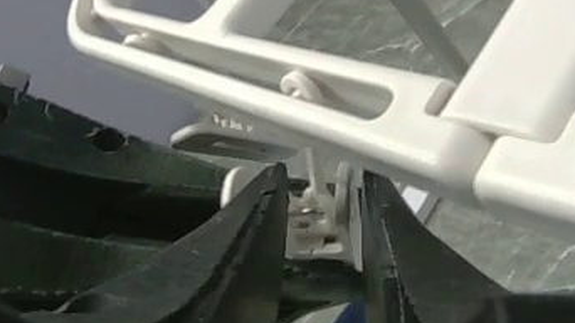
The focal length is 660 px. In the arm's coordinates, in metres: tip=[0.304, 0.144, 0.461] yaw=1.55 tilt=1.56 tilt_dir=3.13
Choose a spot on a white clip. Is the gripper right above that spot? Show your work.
White clip: at (327, 209)
Where the gripper would land: (321, 181)
Gap right in the image ≈ -0.008 m
Gap up in the image ≈ 0.002 m
Image right, in the arm's axes = (cos(yaw), sin(yaw)) = (cos(1.55), sin(1.55)) = (0.021, 1.000)
Image up, in the arm's axes = (-sin(yaw), cos(yaw)) = (-1.000, 0.021)
Move = gap right × image right + gap up × image up = -0.008 × (0.021, 1.000) + 0.002 × (-1.000, 0.021) = (-0.002, -0.008) m
New position = tip + move = (0.304, 0.144) + (-0.002, -0.008) = (0.302, 0.136) m
Length of the move = √((-0.002)² + (-0.008)²) = 0.008 m
Lined up (within 0.02 m)? 0.008 < 0.02, so yes
